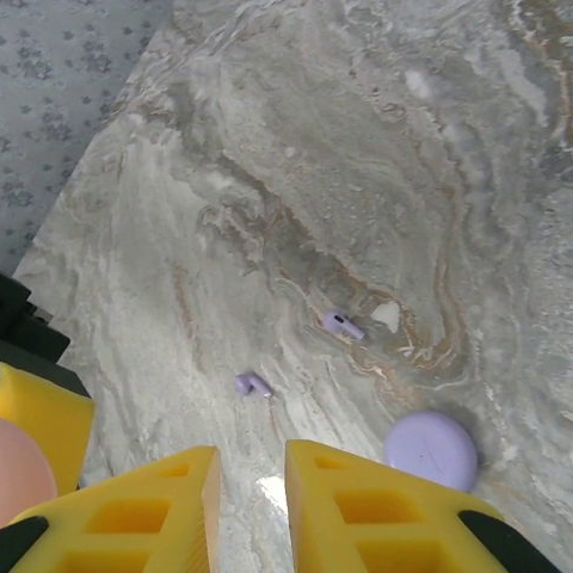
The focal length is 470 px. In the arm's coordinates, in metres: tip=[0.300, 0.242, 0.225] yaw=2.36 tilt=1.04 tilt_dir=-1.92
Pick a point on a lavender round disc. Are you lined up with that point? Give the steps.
Lavender round disc: pixel (429, 447)
Spot straight below the gripper: (482, 488)
Gap right in the picture ≈ -0.019 m
Gap up in the picture ≈ 0.021 m
Picture right, in the arm's axes = (cos(yaw), sin(yaw)) = (cos(2.36), sin(2.36)) = (-0.710, 0.704)
Picture up, in the arm's axes = (-sin(yaw), cos(yaw)) = (-0.704, -0.710)
Move = gap right * picture right + gap up * picture up = -0.019 * (-0.710, 0.704) + 0.021 * (-0.704, -0.710) = (-0.001, -0.028) m
Goal = tip + move = (0.300, 0.242) + (-0.001, -0.028) = (0.299, 0.214) m
Distance to move = sqrt((-0.001)^2 + (-0.028)^2) = 0.028 m
Lined up (within 0.02 m)? 0.028 >= 0.02, so no
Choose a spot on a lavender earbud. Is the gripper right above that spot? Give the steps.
Lavender earbud: pixel (336, 321)
Spot straight below the gripper: (482, 488)
Gap right in the picture ≈ -0.068 m
Gap up in the picture ≈ 0.106 m
Picture right, in the arm's axes = (cos(yaw), sin(yaw)) = (cos(2.36), sin(2.36)) = (-0.710, 0.704)
Picture up, in the arm's axes = (-sin(yaw), cos(yaw)) = (-0.704, -0.710)
Move = gap right * picture right + gap up * picture up = -0.068 * (-0.710, 0.704) + 0.106 * (-0.704, -0.710) = (-0.026, -0.123) m
Goal = tip + move = (0.300, 0.242) + (-0.026, -0.123) = (0.274, 0.119) m
Distance to move = sqrt((-0.026)^2 + (-0.123)^2) = 0.126 m
Lined up (within 0.02 m)? 0.126 >= 0.02, so no
